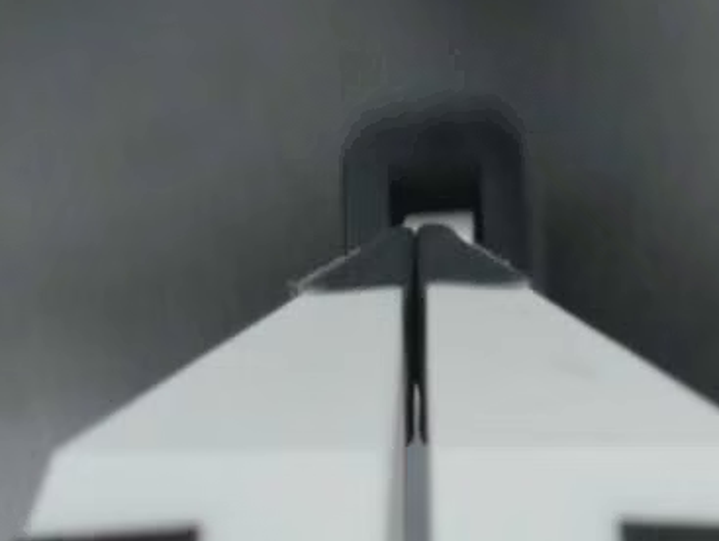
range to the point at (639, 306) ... 39.8 centimeters
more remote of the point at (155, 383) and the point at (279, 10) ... the point at (279, 10)
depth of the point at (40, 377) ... 41.0 centimeters
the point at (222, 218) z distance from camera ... 43.4 centimeters
